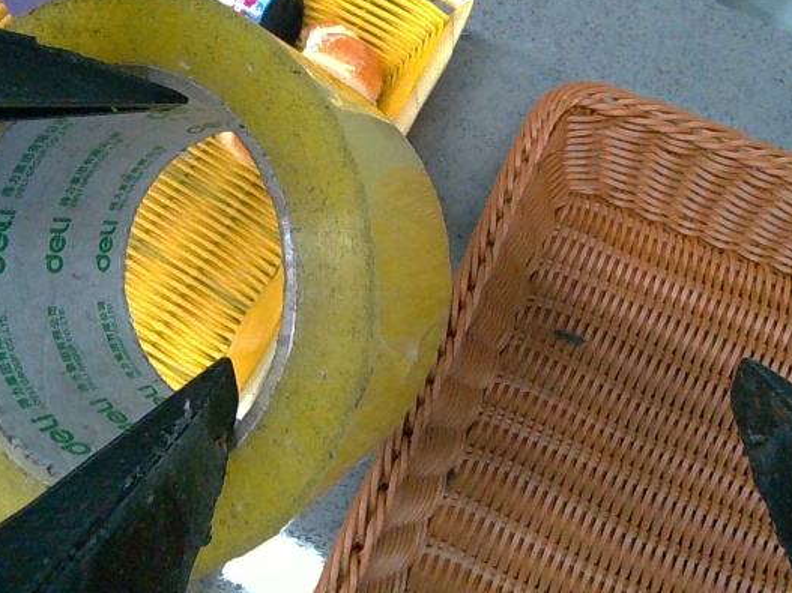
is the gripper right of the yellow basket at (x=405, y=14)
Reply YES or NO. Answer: YES
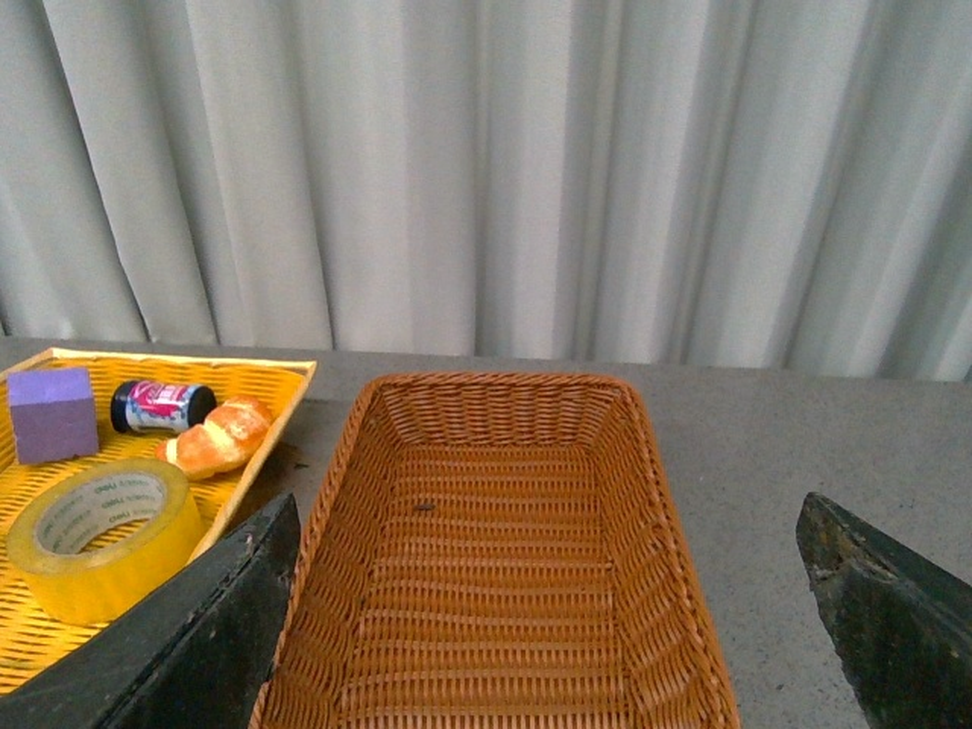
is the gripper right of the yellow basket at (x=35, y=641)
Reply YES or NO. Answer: YES
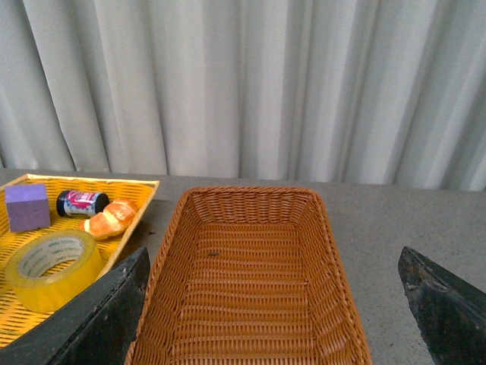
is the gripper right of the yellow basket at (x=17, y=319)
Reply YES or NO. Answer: YES
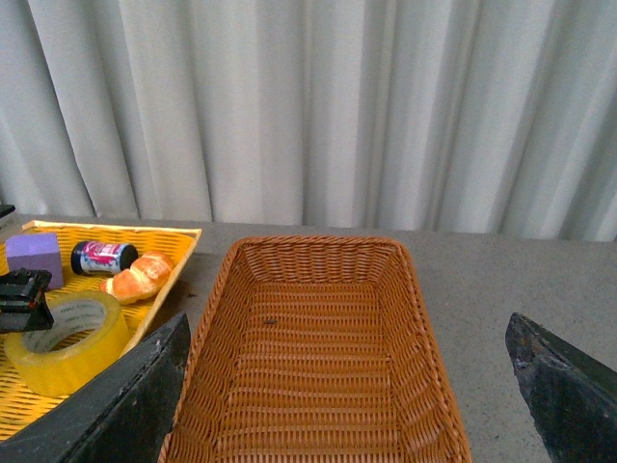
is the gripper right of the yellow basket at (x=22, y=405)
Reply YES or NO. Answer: YES
